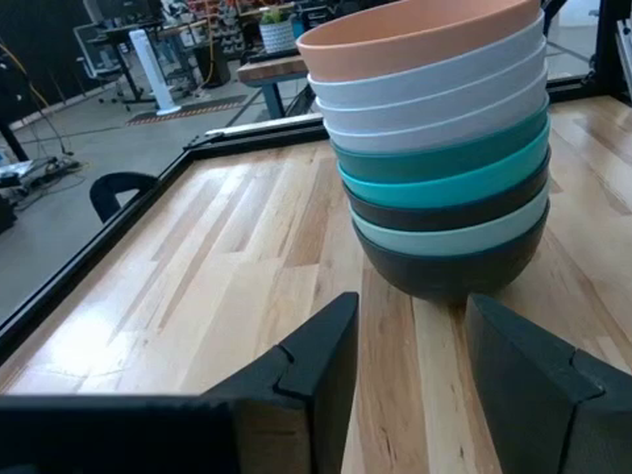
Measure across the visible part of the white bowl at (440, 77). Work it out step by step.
Physical size ≈ 12.6 cm
Edge pixels: (321, 98), (542, 37)
Apparent size = sqrt((542 - 321)^2 + (98 - 37)^2) = 229 px
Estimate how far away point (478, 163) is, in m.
0.242
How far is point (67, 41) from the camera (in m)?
5.024
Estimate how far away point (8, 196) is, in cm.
332.1
